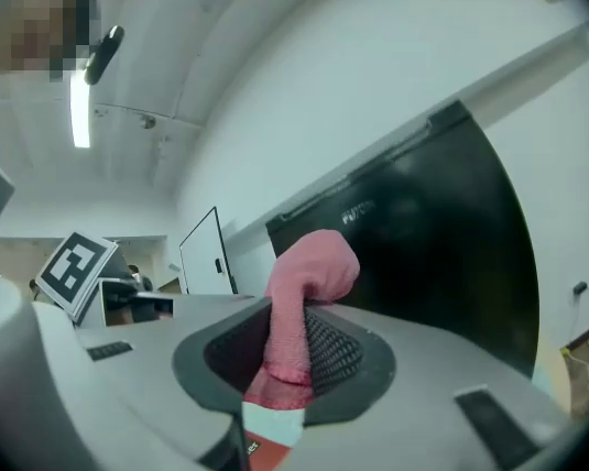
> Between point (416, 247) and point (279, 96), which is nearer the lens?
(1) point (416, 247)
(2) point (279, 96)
(1) point (416, 247)
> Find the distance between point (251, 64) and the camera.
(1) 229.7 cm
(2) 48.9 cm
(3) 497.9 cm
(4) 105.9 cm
(4) 105.9 cm
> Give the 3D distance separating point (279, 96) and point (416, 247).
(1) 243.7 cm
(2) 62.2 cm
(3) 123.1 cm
(3) 123.1 cm
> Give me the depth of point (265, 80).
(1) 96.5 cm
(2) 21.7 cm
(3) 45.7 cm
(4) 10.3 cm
(1) 96.5 cm
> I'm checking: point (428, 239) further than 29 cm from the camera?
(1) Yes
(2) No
(2) No
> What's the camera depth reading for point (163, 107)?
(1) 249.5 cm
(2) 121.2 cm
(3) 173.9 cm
(2) 121.2 cm
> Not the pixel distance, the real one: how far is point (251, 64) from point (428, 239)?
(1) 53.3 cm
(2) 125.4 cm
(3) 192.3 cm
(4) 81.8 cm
(3) 192.3 cm
